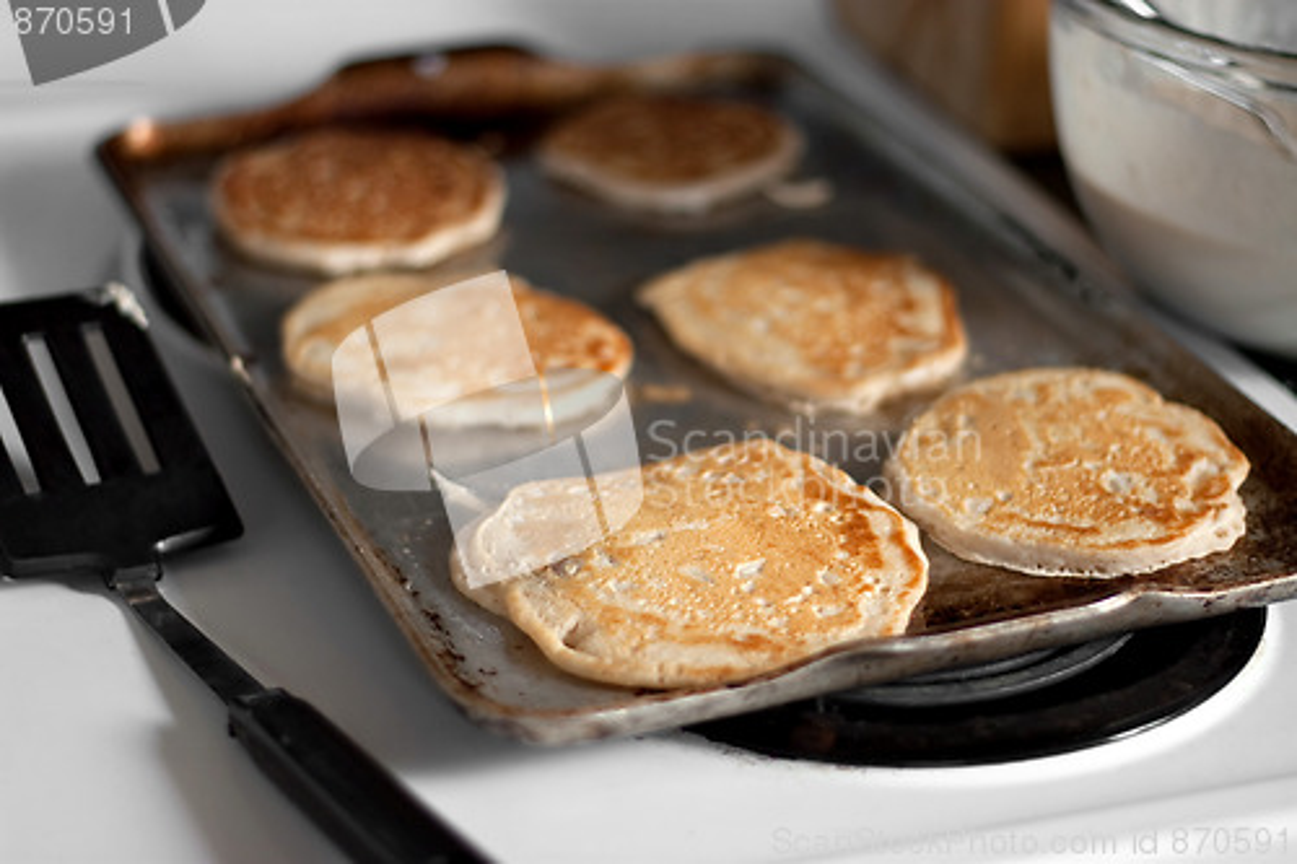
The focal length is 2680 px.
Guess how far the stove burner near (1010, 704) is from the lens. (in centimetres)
67.2 centimetres
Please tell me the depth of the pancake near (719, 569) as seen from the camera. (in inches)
27.4 inches
